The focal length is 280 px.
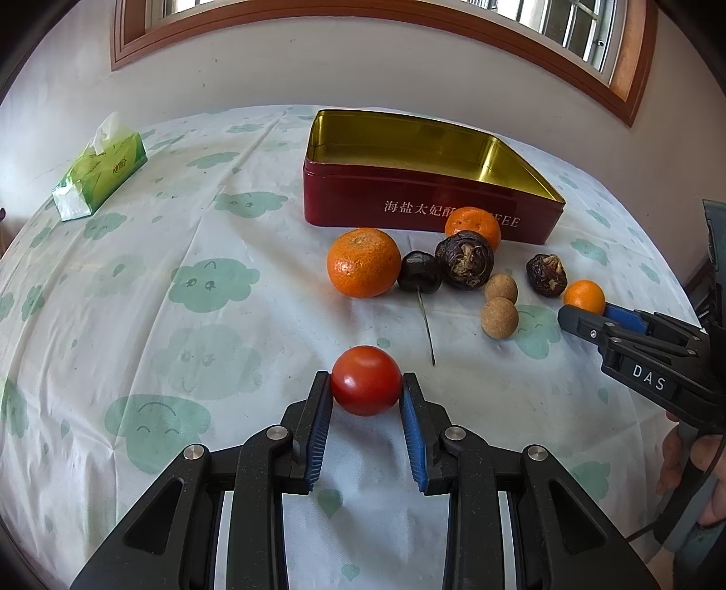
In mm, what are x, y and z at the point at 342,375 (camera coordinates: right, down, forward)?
(-9, 26, 106)

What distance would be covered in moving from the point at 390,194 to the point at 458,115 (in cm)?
56.3

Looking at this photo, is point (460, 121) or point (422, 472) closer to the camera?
point (422, 472)

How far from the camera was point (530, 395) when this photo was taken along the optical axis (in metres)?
0.138

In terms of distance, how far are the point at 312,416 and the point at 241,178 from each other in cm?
25.5

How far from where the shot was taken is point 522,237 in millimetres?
223

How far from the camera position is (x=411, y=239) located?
206 mm

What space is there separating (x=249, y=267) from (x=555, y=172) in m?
0.569

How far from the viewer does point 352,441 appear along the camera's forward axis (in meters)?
0.116

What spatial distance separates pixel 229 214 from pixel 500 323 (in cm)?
21.4

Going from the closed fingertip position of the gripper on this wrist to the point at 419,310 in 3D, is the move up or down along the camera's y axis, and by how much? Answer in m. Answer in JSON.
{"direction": "up", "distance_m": 0.033}

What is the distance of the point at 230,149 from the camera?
0.952ft

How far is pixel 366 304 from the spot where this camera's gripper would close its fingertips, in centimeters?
4.9

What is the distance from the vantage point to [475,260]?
0.521 ft

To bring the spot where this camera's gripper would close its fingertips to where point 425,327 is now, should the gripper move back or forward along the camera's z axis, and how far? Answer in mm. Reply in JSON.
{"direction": "forward", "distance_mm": 28}

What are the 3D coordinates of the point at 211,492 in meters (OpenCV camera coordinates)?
(-0.042, 0.050, 0.055)

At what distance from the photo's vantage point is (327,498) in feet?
0.324

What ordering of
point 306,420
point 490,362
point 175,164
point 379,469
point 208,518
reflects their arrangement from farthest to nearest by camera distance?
point 175,164
point 490,362
point 379,469
point 306,420
point 208,518

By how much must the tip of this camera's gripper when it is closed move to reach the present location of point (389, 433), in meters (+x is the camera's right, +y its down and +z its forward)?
(0.012, 0.024, -0.010)

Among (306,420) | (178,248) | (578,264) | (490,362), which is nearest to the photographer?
(306,420)

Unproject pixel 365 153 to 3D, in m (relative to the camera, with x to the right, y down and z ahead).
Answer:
(0.001, -0.186, 0.301)

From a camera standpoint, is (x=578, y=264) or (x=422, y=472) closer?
(x=422, y=472)

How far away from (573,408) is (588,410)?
16mm

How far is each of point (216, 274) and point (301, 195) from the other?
4.28 inches

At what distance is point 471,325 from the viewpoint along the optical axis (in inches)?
6.45

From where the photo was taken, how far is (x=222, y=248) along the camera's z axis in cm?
17.9

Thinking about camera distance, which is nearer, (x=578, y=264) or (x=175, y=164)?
(x=578, y=264)
